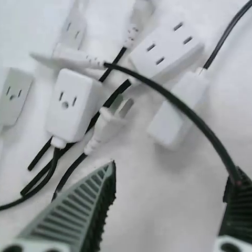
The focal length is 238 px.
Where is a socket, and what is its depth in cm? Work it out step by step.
Pixel: (69, 102)
Edge pixels: (64, 142), (83, 75)
Apparent size = sqrt((83 - 64)^2 + (142 - 75)^2) = 70 px
Physical size ≈ 4.7 cm
Distance = focal length * physical size / apparent size = 238 * 4.7 / 70 = 16.0 cm
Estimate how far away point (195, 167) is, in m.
0.16
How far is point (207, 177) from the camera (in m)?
0.15
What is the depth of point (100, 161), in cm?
16.9
